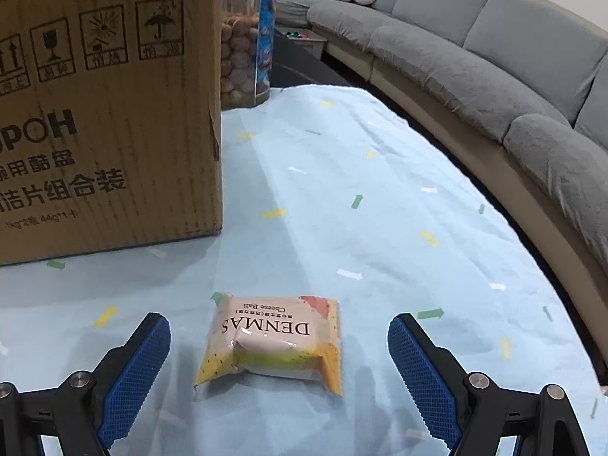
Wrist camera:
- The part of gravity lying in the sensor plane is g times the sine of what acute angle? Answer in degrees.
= 44
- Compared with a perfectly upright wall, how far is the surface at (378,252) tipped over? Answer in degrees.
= 90
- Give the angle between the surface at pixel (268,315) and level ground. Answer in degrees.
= 16
